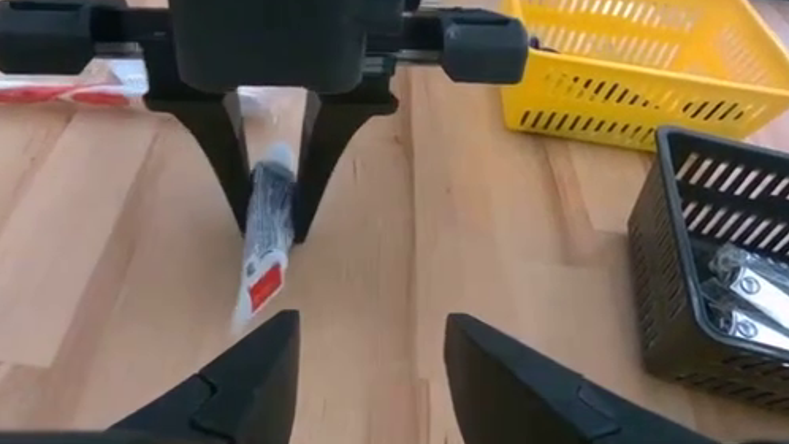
> Report fingertip-to-yellow bin at x=672, y=57 range.
A) 356 mm
B) 125 mm
C) 211 mm
D) 74 mm
A)
> Would a 300 mm advance of the TCP along its approach vector fall short of the black bin at x=731, y=192?
A) No
B) Yes
A)
> Does the black bin at x=731, y=192 lie left or right of the jaws?
A) right
B) left
A)
